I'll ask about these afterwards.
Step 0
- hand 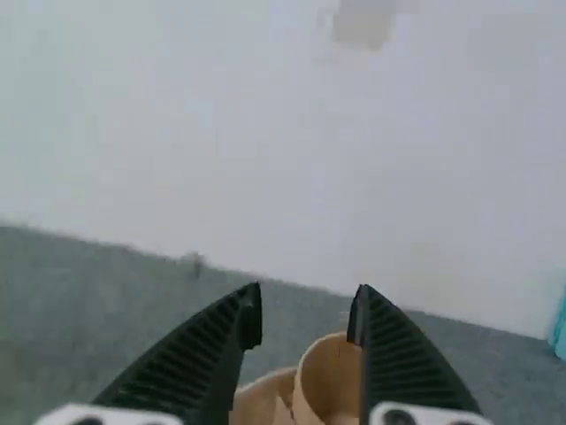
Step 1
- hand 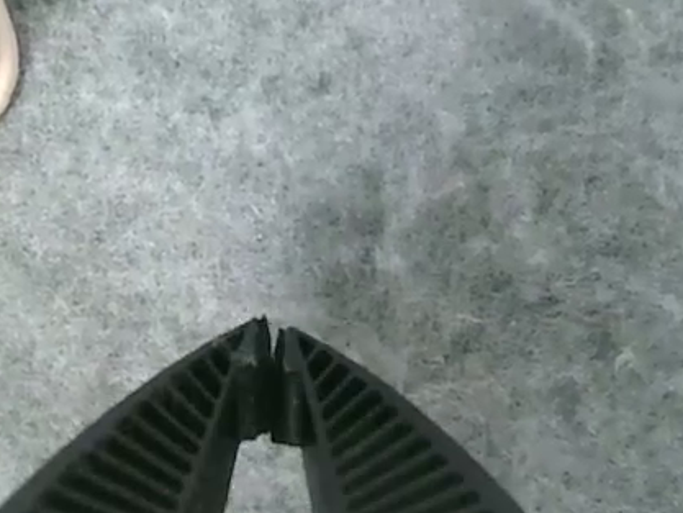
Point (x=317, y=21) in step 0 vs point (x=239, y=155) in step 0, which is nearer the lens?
point (x=317, y=21) in step 0
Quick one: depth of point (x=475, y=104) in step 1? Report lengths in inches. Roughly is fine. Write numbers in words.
six inches
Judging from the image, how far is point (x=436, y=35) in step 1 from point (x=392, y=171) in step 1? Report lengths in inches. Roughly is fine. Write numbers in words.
one inch
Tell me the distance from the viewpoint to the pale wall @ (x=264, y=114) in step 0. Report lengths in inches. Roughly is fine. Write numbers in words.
nineteen inches
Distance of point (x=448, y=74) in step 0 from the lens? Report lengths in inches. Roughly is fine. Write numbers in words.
sixteen inches
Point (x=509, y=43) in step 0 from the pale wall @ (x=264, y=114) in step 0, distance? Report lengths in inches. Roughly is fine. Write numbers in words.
ten inches
